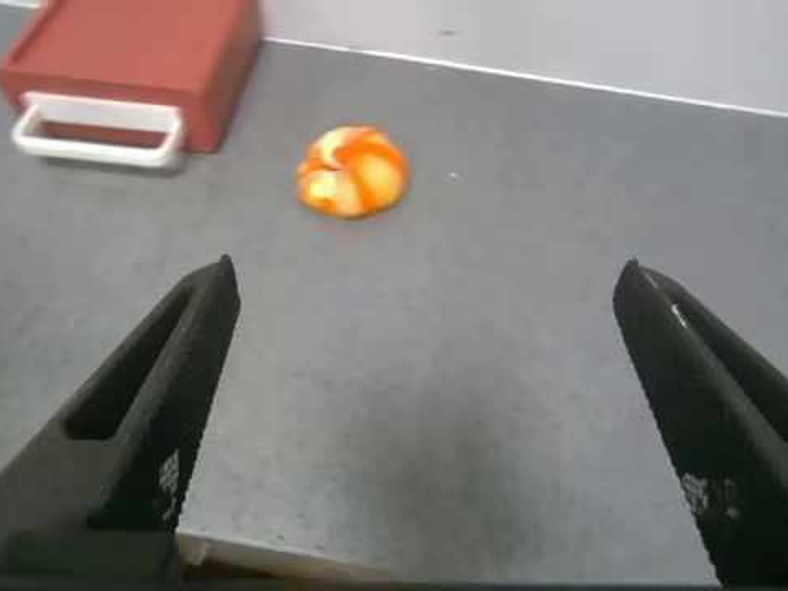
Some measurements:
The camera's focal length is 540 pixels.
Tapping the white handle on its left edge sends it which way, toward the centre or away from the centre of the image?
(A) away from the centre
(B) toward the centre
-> B
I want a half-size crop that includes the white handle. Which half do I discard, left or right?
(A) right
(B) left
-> A
